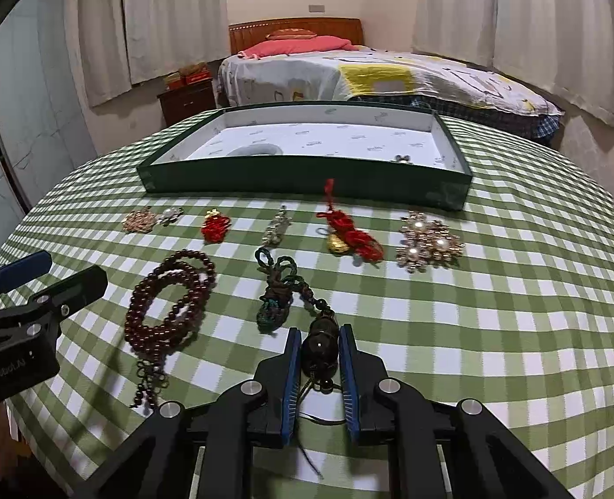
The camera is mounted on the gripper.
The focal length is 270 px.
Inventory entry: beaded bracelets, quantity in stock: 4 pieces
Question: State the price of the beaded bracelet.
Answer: I can't tell the bracelet's price from a photo.

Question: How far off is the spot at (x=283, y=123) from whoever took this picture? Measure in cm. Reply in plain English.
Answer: From the viewpoint of this photo, the spot at (x=283, y=123) is 38.8 centimeters away.

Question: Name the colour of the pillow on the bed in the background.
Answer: Red

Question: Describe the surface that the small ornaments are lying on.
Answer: They are lying on a table covered with a checked cloth.

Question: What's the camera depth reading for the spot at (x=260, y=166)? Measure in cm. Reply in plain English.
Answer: Measured from the camera, the spot at (x=260, y=166) is 21.6 centimeters away.

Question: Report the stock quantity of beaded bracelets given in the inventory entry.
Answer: The inventory entry lists 4 pieces in stock.

